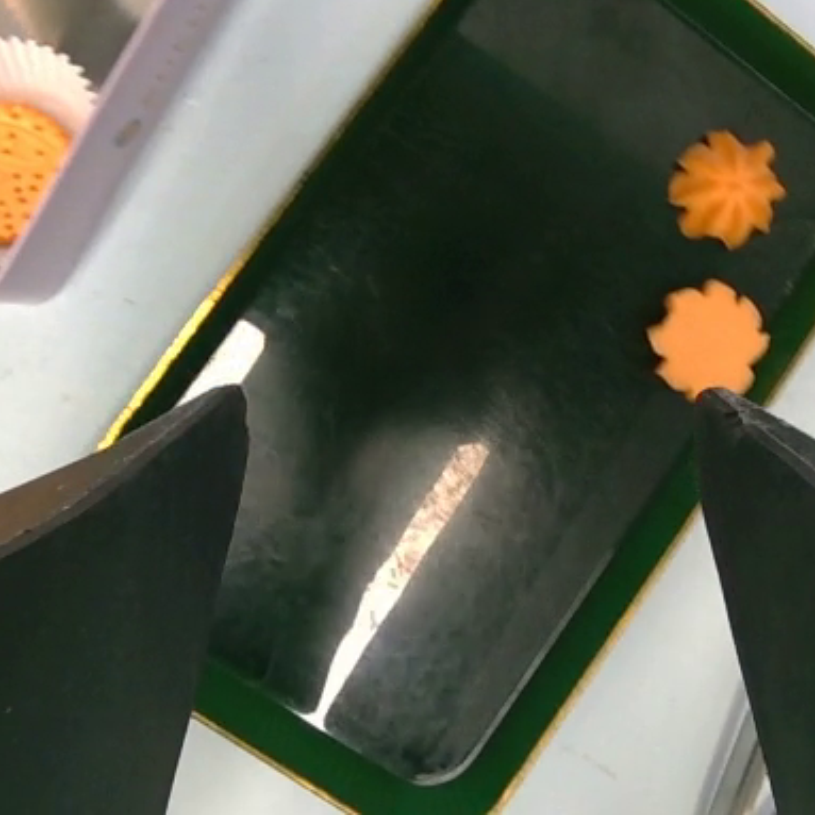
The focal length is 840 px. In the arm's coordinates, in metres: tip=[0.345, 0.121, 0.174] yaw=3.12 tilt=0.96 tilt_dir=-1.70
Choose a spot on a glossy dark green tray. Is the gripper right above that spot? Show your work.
Glossy dark green tray: at (467, 271)
Going straight down, the gripper lands at: (410, 384)
Error right in the picture ~ 0.020 m
Error up in the picture ~ 0.040 m
Picture right, in the arm's axes = (cos(yaw), sin(yaw)) = (cos(3.12), sin(3.12)) = (-1.000, 0.022)
Picture up, in the arm's axes = (-sin(yaw), cos(yaw)) = (-0.022, -1.000)
Move = error right * picture right + error up * picture up = 0.020 * (-1.000, 0.022) + 0.040 * (-0.022, -1.000) = (-0.021, -0.040) m
Target = tip + move = (0.345, 0.121) + (-0.021, -0.040) = (0.324, 0.081) m
Length of the move = sqrt((-0.021)**2 + (-0.040)**2) = 0.045 m
Lined up (within 0.02 m)? 0.045 >= 0.02, so no
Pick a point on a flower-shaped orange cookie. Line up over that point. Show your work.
Flower-shaped orange cookie: at (726, 188)
Going straight down, the gripper lands at: (410, 384)
Error right in the picture ~ 0.116 m
Error up in the picture ~ 0.071 m
Picture right, in the arm's axes = (cos(yaw), sin(yaw)) = (cos(3.12), sin(3.12)) = (-1.000, 0.022)
Picture up, in the arm's axes = (-sin(yaw), cos(yaw)) = (-0.022, -1.000)
Move = error right * picture right + error up * picture up = 0.116 * (-1.000, 0.022) + 0.071 * (-0.022, -1.000) = (-0.118, -0.068) m
Target = tip + move = (0.345, 0.121) + (-0.118, -0.068) = (0.227, 0.053) m
Length of the move = sqrt((-0.118)**2 + (-0.068)**2) = 0.136 m
Lined up already (within 0.02 m)? 0.136 >= 0.02, so no
